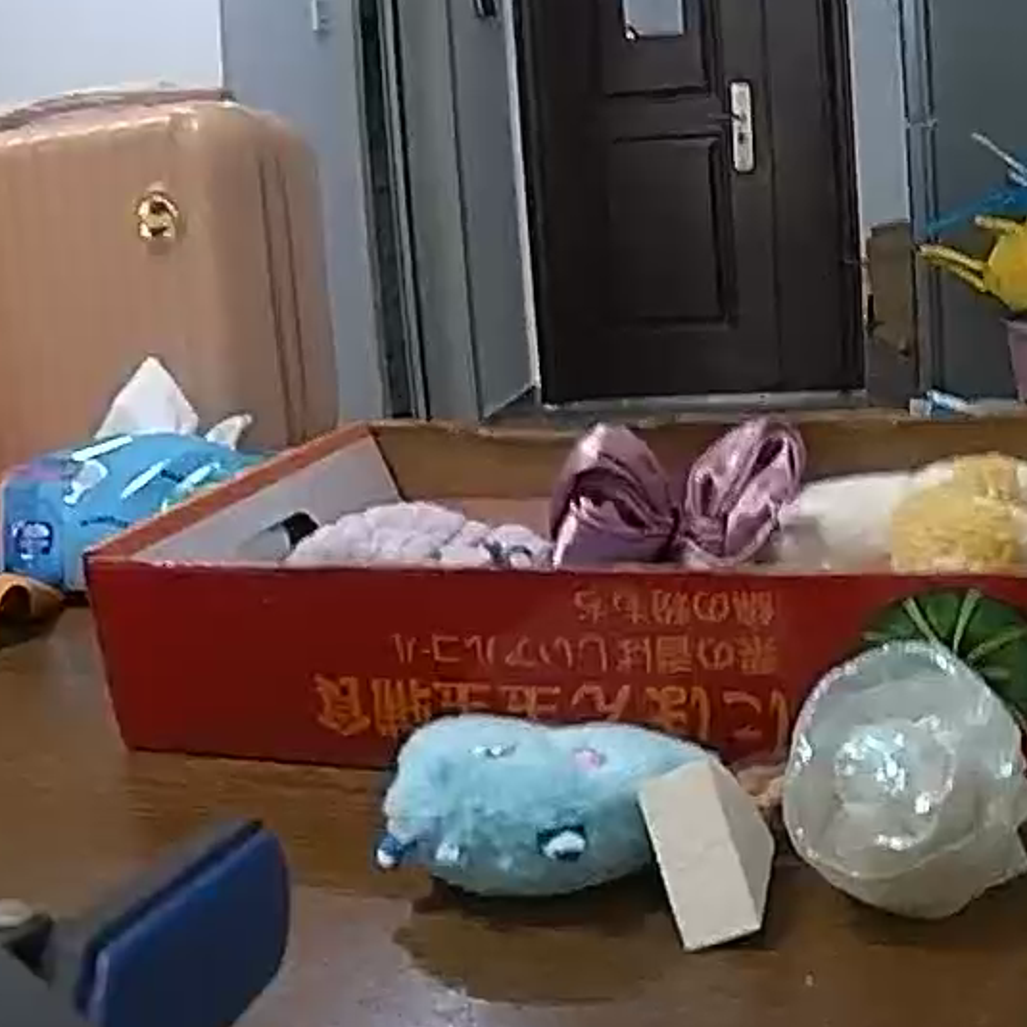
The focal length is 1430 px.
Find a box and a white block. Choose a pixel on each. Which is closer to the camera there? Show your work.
Box: pixel (223, 645), depth: about 45.1 cm
White block: pixel (713, 845), depth: about 34.5 cm
Comparison: 34.5 < 45.1
Answer: white block
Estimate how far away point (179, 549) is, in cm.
50.8
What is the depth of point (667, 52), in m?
4.883
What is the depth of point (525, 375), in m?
5.086
